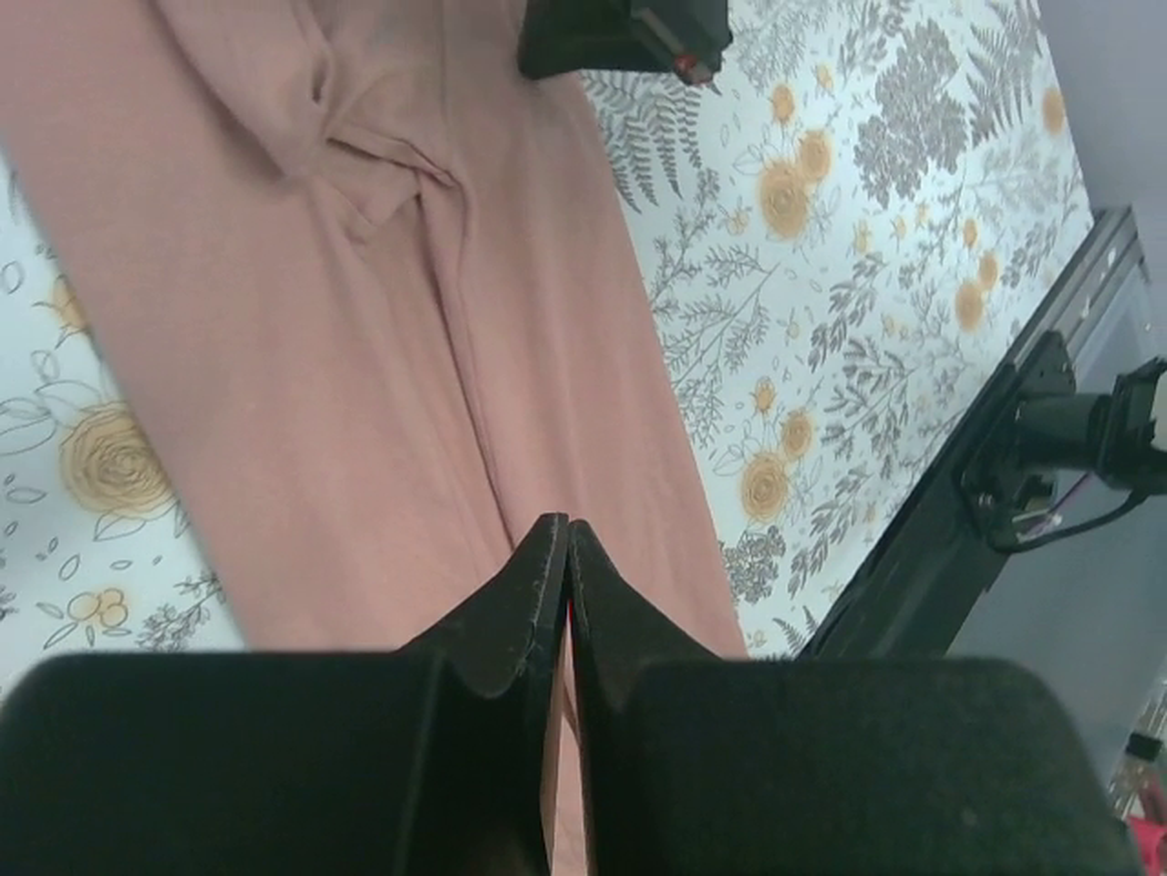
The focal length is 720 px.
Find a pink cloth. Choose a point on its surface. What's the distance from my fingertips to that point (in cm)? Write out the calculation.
Where the fingertips would meet: pixel (562, 531), depth ≈ 14.9 cm
Pink cloth: pixel (338, 238), depth ≈ 28.3 cm
Ahead = object depth - fingertip depth = 28.3 - 14.9 = 13.4 cm
Right of the fingertips ≈ -9.0 cm
Down from the fingertips ≈ -10.0 cm
Distance = √(ahead² + right² + down²) = √(13.4² + (-9.0)² + (-10.0)²) = 19.0 cm
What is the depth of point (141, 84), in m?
0.244
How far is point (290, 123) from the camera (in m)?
0.270
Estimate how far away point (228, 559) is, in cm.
26.7
